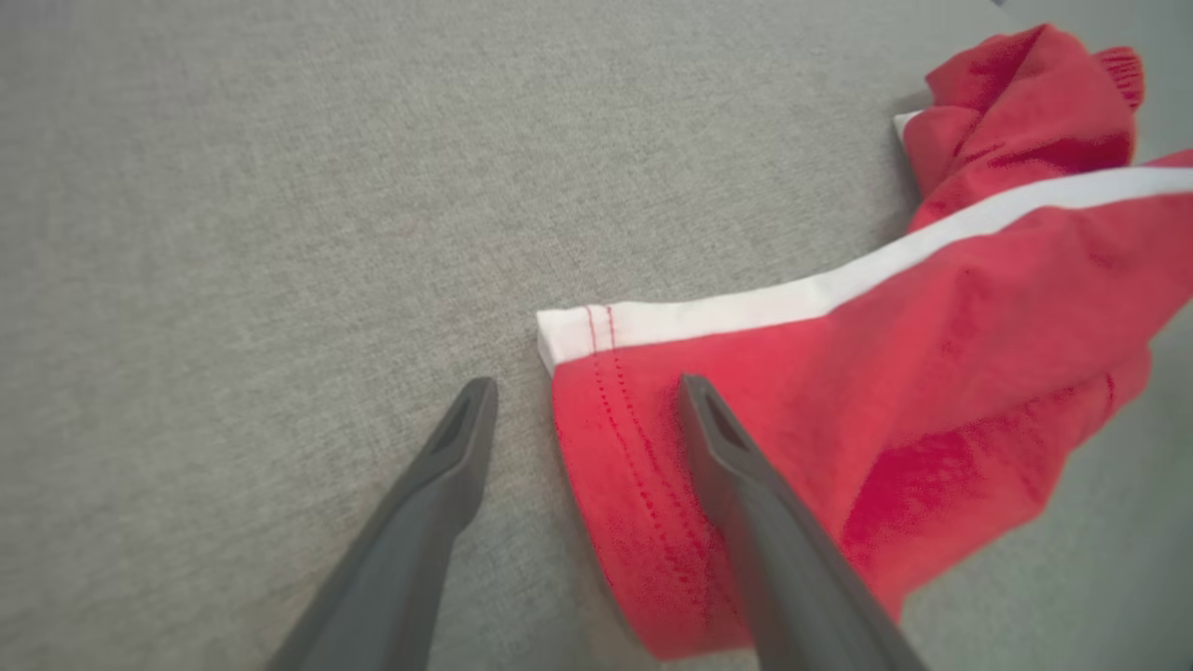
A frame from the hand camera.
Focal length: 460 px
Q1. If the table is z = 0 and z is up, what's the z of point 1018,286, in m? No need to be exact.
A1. 0.04 metres

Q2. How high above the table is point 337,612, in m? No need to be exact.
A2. 0.03 metres

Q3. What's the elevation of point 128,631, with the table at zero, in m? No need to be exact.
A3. 0.00 metres

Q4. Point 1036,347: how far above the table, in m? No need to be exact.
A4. 0.03 metres

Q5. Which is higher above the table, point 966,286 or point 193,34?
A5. point 966,286

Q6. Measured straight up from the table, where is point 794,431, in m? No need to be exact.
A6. 0.02 metres

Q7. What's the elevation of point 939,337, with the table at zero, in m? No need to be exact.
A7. 0.03 metres

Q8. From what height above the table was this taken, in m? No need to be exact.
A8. 0.10 metres

